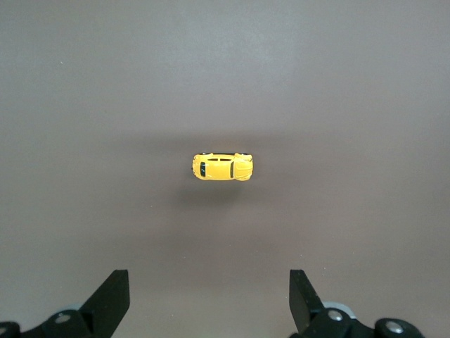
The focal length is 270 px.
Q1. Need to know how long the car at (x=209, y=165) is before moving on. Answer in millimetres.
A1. 105

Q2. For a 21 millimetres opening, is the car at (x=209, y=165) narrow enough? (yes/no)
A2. No

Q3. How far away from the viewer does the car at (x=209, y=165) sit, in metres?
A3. 0.459

